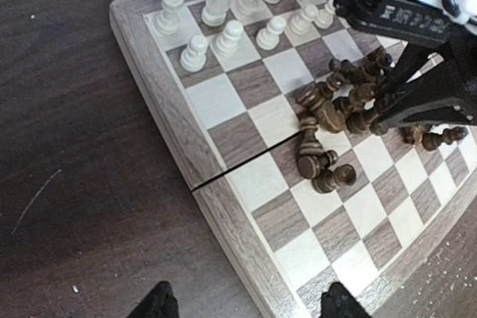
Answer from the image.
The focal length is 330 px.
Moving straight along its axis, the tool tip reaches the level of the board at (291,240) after 9 centimetres.
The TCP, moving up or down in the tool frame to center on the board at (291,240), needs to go 6 centimetres down.
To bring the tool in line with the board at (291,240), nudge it right.
